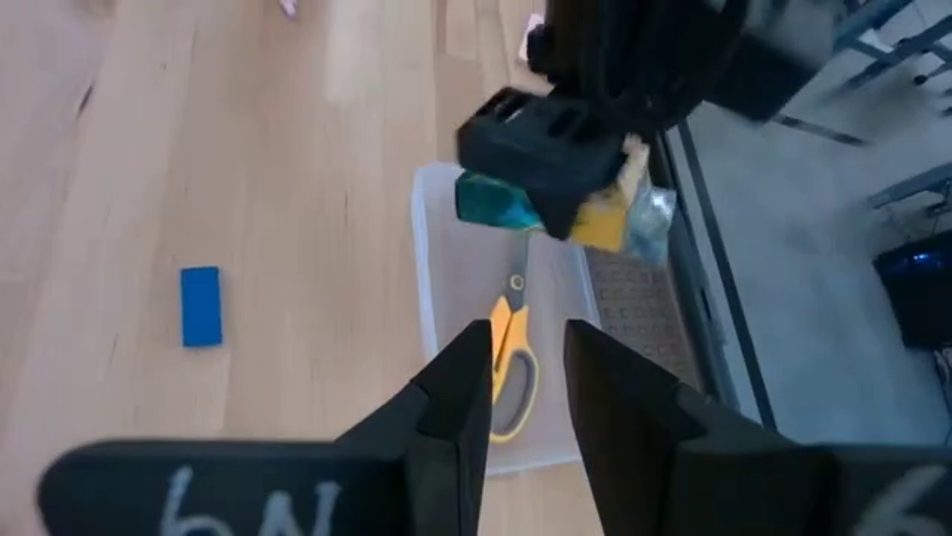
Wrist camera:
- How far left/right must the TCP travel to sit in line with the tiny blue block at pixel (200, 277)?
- Left: 7.1 in.
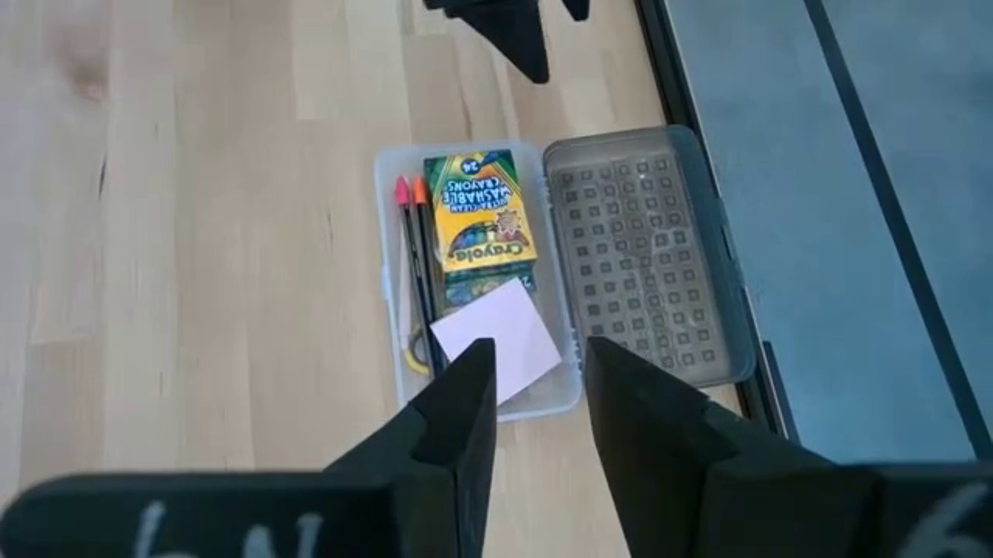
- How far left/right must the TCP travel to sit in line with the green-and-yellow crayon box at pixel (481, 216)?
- Left: 0.9 in.
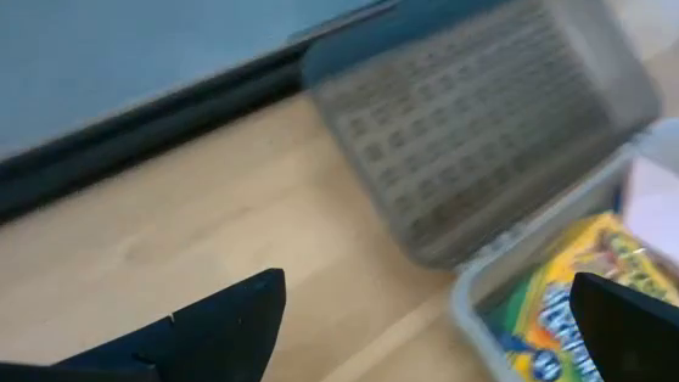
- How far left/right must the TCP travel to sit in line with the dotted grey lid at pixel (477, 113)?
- Right: 1.7 in.
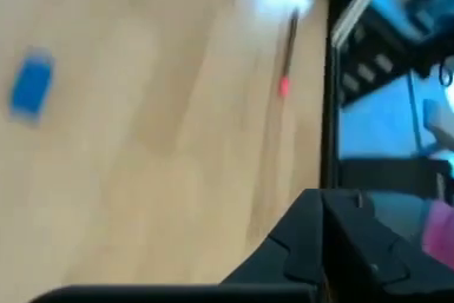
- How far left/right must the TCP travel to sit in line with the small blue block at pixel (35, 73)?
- Left: 8.2 in.
